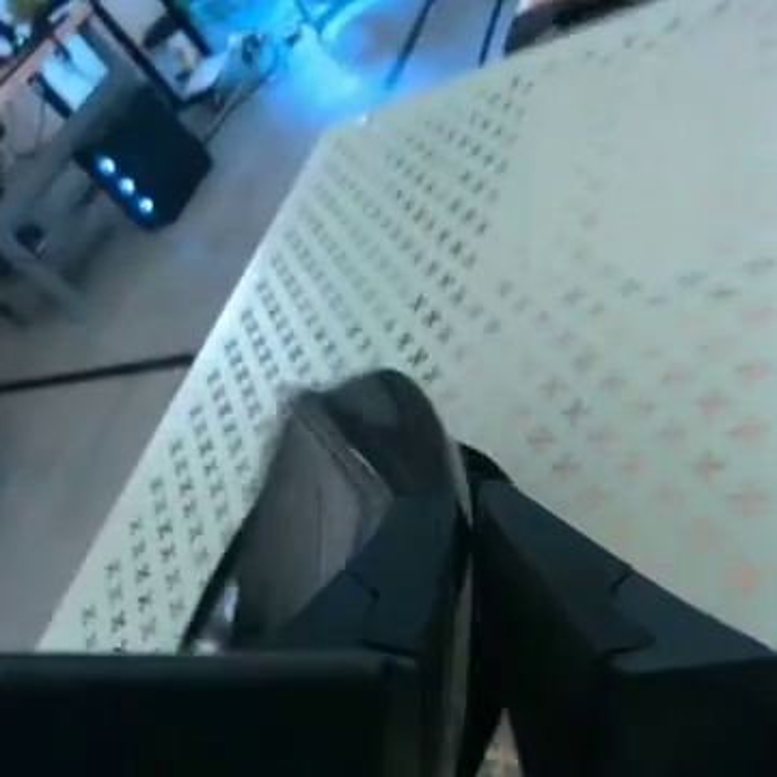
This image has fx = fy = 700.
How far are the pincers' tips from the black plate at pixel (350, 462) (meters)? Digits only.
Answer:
0.025
